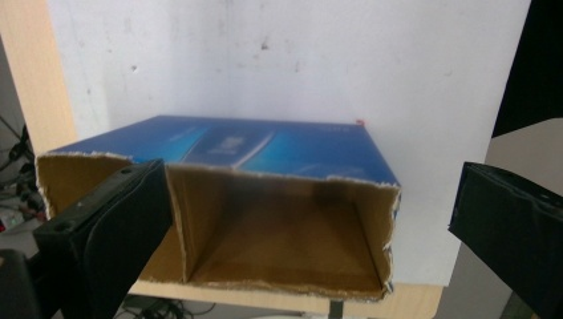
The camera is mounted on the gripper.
Question: What is the Euclidean distance between the surface at 190,306 and the surface at 251,67?
Answer: ~131.7 centimeters

Question: From the camera's point of view, how much farther is the surface at 518,140 than the surface at 534,57?
Answer: It's 60.8 centimeters farther away.

Question: please estimate depth for the surface at 422,237
Answer: Looks like 37.1 centimeters.

Question: Can you tell me which is farther away, the surface at 69,80 or the surface at 190,306?
Answer: Farther: the surface at 190,306

Question: How much is the distance from the surface at 69,80 to the surface at 534,57?
Answer: Estimated: 58.6 centimeters.

Question: I'm checking: the surface at 116,28 further than 60 centimeters from the camera?
Answer: No

